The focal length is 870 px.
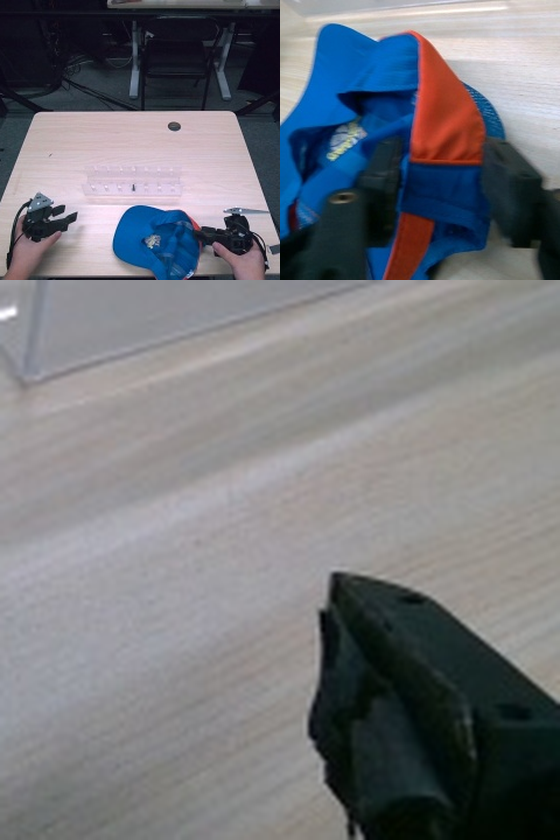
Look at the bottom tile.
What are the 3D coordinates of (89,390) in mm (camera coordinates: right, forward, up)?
(-38, 171, 34)

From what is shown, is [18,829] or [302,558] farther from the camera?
[302,558]

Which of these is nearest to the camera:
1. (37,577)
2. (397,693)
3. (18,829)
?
(397,693)

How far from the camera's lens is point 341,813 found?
0.458 ft

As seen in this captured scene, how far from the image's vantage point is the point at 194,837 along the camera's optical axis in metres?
0.129

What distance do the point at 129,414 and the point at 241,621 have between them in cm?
4.9

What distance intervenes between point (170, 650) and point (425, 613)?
0.063 m

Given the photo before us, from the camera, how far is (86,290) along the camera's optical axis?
0.152 m

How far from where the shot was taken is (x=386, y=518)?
0.179 m

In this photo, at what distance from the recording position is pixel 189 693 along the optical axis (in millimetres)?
142

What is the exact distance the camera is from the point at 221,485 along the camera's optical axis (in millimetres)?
169

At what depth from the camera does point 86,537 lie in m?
0.151

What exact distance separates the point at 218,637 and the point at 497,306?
12.4 centimetres

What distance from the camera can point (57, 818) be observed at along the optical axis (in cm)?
12.3

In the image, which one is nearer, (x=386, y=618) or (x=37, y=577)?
(x=386, y=618)

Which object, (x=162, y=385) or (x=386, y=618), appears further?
(x=162, y=385)

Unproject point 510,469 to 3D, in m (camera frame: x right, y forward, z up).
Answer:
(0.046, 0.198, 0.018)

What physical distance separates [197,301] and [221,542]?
0.167 feet

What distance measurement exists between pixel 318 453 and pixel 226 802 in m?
0.077

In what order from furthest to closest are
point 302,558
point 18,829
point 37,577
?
point 302,558, point 37,577, point 18,829

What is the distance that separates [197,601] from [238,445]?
3.8 cm

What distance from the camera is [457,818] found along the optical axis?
77mm

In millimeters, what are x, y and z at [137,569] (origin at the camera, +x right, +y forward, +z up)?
(-25, 152, -2)
